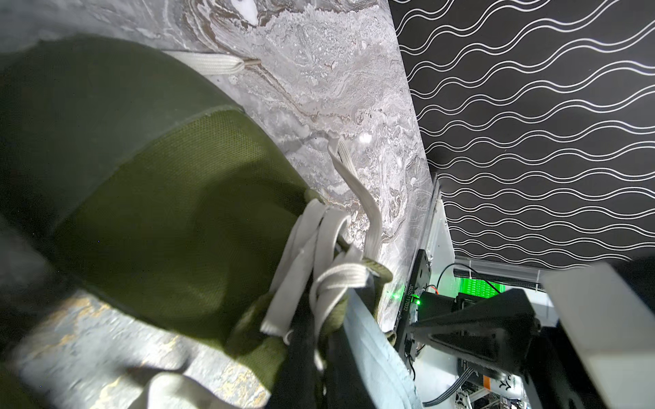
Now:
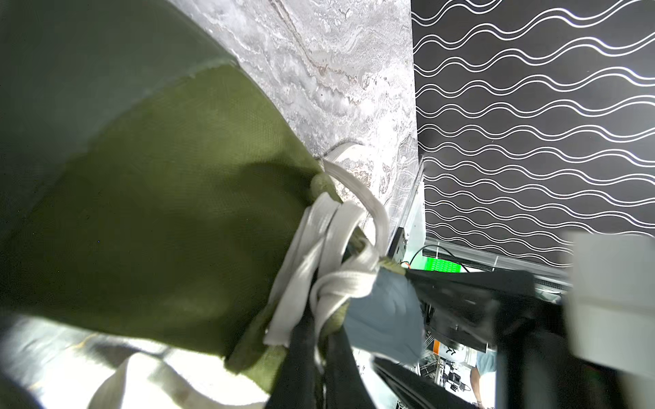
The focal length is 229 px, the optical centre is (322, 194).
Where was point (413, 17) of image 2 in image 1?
[403, 49]
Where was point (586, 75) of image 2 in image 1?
[588, 74]
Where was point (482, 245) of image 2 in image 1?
[519, 259]
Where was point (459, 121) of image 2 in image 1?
[466, 135]
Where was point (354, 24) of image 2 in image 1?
[341, 72]
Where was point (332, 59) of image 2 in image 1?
[322, 106]
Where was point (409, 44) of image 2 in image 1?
[401, 74]
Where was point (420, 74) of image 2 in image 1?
[419, 97]
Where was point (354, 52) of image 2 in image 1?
[344, 95]
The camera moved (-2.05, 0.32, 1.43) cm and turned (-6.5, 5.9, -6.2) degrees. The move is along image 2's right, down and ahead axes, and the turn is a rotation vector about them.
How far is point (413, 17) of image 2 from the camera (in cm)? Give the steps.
In image 1: (403, 49)
Lens distortion: small, but non-square pixels can throw off triangulation
Depth by eye ≈ 40.2 cm
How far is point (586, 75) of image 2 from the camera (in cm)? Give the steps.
In image 1: (588, 74)
Lens distortion: small, but non-square pixels can throw off triangulation
Depth by eye ≈ 33.5 cm
